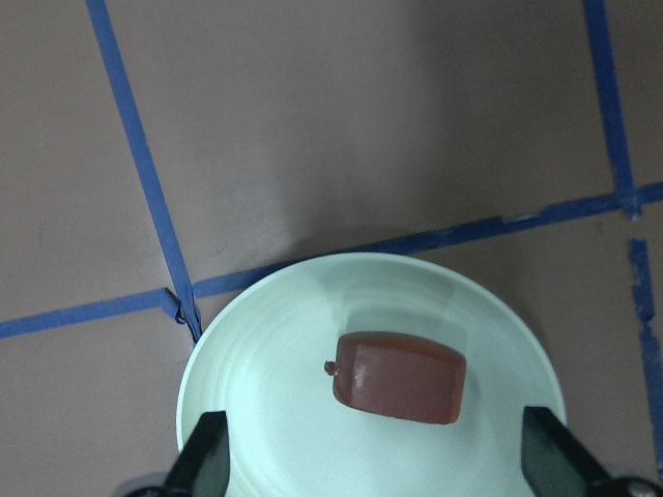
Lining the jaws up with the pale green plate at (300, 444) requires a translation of 32 mm to the left and 63 mm down.
